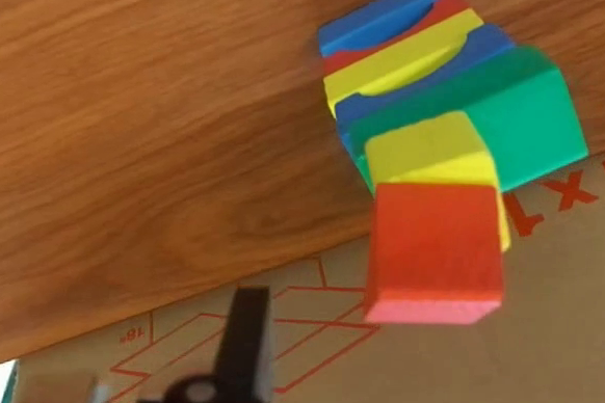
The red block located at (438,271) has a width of 1.2 in.
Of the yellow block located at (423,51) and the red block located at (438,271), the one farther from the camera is the yellow block.
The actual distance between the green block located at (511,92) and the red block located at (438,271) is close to 2.4 in.
